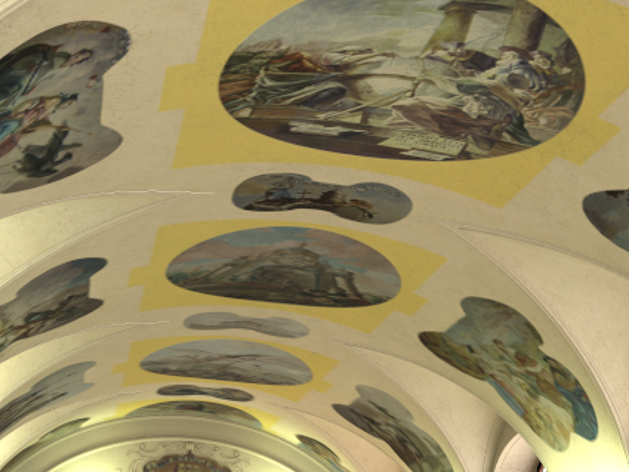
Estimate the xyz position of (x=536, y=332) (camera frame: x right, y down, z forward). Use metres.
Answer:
(3.41, 1.48, 19.99)

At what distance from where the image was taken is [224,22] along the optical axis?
1242 cm

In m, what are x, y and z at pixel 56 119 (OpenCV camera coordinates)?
(-2.58, -1.17, 13.39)

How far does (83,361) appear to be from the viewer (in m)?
26.6

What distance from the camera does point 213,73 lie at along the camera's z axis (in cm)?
1355

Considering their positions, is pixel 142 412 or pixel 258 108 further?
pixel 142 412

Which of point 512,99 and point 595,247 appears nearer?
point 512,99

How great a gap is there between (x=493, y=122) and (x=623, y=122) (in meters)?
1.55

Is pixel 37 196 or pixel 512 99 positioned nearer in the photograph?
pixel 512 99

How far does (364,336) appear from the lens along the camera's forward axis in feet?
80.2

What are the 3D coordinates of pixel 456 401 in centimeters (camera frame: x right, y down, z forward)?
(290, 338, 2653)

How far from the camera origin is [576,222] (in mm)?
16315

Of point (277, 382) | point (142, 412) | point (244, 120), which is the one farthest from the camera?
point (142, 412)

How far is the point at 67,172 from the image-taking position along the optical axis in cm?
1509

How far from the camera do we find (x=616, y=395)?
777 inches

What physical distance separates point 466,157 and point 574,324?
462cm

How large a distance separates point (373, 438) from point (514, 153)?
16.9 metres

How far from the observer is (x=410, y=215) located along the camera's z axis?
1801 cm

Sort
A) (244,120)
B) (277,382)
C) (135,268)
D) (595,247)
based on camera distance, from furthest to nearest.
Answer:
(277,382)
(135,268)
(595,247)
(244,120)

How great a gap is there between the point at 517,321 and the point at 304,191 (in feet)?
14.9

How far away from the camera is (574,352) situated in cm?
1958

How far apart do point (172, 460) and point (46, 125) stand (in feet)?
77.7

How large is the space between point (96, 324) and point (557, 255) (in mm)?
9274
